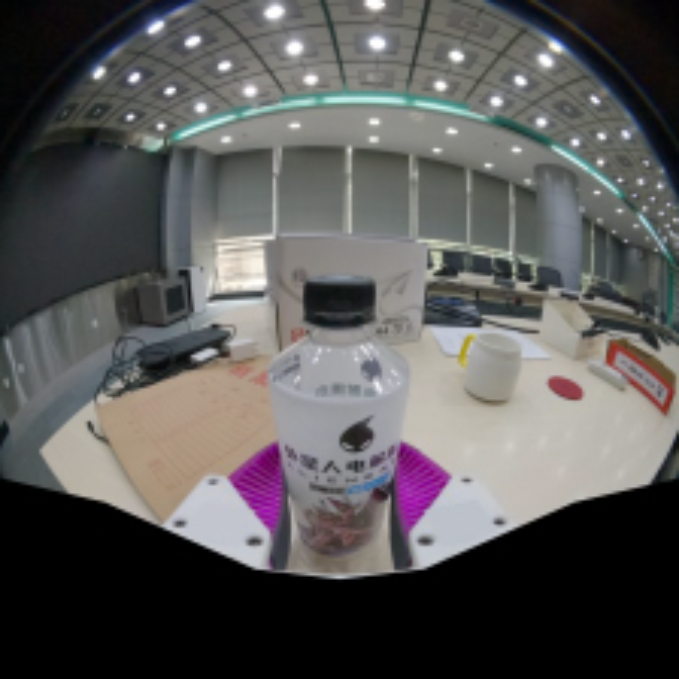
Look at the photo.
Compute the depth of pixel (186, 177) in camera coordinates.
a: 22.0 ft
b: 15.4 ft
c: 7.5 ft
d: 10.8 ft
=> d: 10.8 ft
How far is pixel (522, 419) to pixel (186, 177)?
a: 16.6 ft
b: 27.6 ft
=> a: 16.6 ft
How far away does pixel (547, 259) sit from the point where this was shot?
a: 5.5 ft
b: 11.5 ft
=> b: 11.5 ft
